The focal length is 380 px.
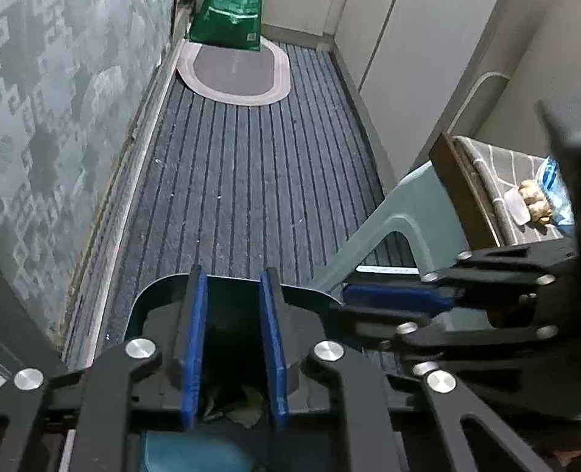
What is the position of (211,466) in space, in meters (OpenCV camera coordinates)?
(-0.100, 0.346, 0.471)

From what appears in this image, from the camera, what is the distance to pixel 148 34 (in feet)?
2.045

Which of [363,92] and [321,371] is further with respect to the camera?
[363,92]

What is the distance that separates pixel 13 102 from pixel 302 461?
0.513 m

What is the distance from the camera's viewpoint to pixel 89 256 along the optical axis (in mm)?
481

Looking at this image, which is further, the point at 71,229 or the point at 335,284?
the point at 335,284

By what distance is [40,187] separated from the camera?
284 mm

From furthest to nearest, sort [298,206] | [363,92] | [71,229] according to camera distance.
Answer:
1. [363,92]
2. [298,206]
3. [71,229]

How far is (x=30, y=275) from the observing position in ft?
0.942

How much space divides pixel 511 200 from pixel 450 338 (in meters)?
0.199

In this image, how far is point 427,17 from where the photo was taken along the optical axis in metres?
0.740

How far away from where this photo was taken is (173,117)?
3.023 feet

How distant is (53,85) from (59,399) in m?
0.305

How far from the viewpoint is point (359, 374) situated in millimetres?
76

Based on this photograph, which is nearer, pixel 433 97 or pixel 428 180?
pixel 428 180

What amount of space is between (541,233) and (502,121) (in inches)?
17.07

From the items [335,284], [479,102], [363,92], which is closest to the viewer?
[335,284]

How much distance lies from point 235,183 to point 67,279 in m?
0.495

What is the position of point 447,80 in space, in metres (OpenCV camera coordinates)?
(0.340, -0.308, 0.685)

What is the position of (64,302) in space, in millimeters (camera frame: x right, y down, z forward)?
(-278, 94, 404)

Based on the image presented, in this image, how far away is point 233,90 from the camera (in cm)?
107.9

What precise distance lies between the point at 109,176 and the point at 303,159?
0.537 m

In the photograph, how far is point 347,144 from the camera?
1067 millimetres
